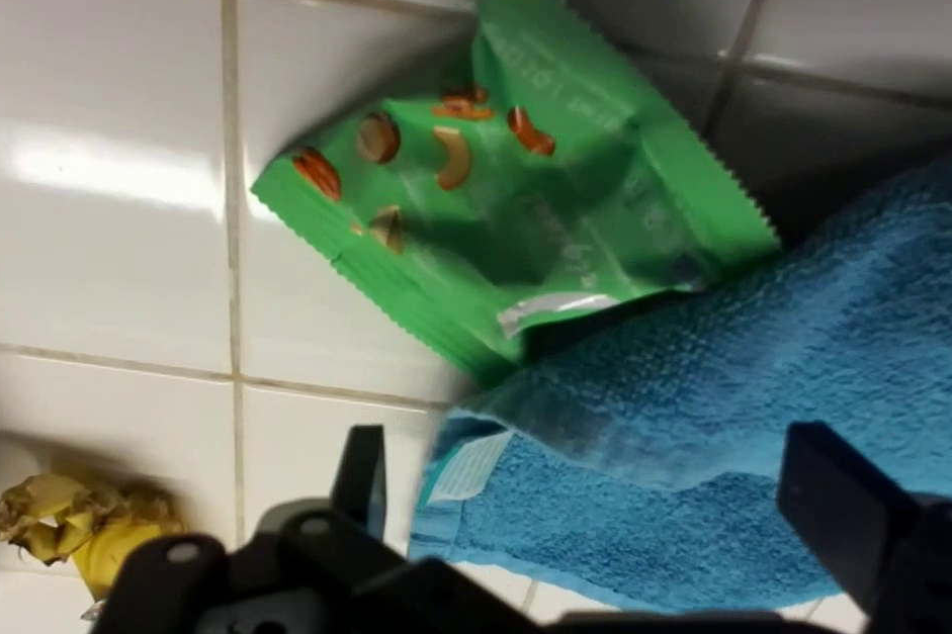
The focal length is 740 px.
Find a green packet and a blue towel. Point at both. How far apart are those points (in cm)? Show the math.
Green packet: pixel (516, 198), depth ≈ 16.3 cm
Blue towel: pixel (902, 335), depth ≈ 17.0 cm
Gap in the image plane ≈ 9.4 cm
Depth gap = 17.0 − 16.3 = 0.7 cm
Straight-line distance = √(gap in the image plane² + depth gap²) = √(9.4² + 0.7²) = 9.4 cm
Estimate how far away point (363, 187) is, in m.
0.166
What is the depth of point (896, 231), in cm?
15.7
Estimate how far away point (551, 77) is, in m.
0.147
